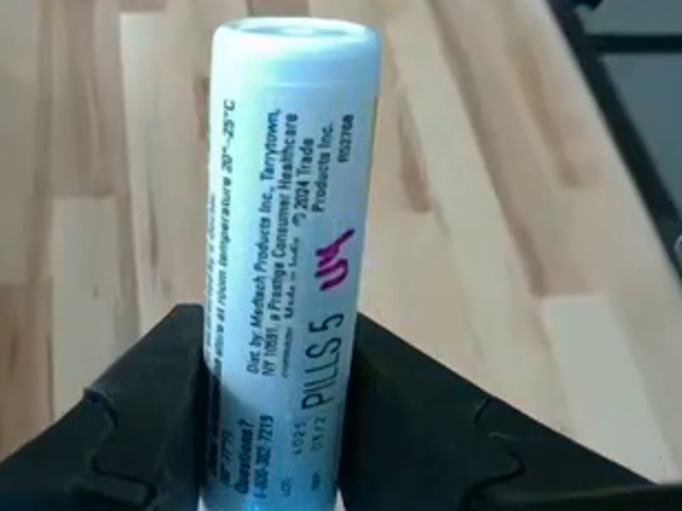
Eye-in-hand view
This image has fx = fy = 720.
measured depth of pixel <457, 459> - 67 millimeters
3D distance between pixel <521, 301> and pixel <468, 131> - 119 millimeters
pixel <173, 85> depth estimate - 438 millimeters
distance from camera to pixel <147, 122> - 421 millimeters
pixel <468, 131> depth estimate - 480 millimeters
